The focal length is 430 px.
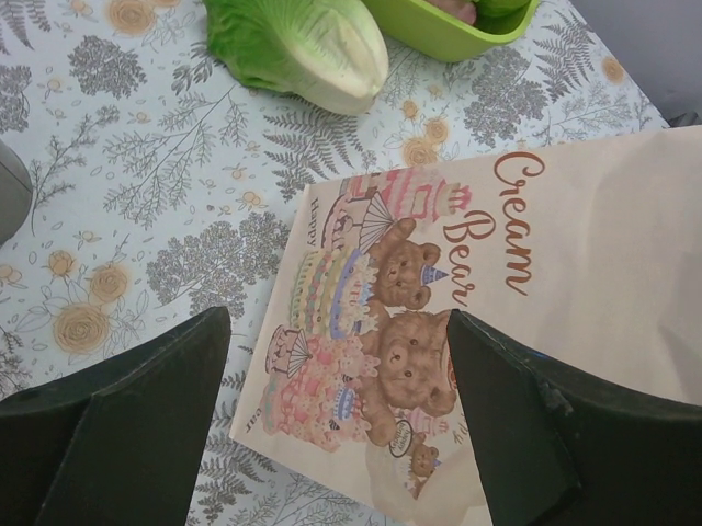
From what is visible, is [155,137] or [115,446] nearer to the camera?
[115,446]

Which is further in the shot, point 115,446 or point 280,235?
point 280,235

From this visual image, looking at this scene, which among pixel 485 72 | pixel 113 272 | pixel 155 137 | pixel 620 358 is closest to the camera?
pixel 620 358

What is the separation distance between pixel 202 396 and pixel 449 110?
0.466 meters

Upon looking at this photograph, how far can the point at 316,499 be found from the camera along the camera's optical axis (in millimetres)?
379

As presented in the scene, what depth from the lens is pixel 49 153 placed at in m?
0.355

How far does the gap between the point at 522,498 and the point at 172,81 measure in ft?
1.403

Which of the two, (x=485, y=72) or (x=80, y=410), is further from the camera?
(x=485, y=72)

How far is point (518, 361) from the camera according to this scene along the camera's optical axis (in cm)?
9.6

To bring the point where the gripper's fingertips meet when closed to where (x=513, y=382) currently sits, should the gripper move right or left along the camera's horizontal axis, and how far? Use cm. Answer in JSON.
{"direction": "right", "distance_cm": 3.9}

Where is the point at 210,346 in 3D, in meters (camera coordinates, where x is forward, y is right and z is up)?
(0.130, -0.040, -0.024)

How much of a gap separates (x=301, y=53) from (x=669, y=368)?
34.3 cm

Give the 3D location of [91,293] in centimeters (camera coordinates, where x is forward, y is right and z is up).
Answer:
(34.8, -20.4, -2.1)

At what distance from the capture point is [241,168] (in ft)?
1.334

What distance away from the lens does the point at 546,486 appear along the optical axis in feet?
0.259

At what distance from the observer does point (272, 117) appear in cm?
42.5

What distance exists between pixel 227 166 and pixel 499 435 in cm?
35.9

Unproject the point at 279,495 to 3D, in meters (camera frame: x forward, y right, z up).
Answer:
(0.369, -0.055, -0.198)

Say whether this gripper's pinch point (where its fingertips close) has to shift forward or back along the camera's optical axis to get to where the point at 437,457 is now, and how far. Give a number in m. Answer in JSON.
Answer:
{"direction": "forward", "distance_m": 0.040}

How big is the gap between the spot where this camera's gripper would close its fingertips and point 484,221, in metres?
0.100

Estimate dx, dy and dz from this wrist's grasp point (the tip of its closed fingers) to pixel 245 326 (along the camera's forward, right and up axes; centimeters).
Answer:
(23.5, -8.5, -3.5)

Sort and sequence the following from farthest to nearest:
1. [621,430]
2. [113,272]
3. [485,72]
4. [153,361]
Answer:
[485,72]
[113,272]
[153,361]
[621,430]

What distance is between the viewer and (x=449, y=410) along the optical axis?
192mm

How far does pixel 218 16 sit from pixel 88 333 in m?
0.296

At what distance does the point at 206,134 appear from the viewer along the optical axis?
40.1 cm

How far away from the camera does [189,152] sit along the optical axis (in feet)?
1.288

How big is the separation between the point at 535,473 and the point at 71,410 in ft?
0.274
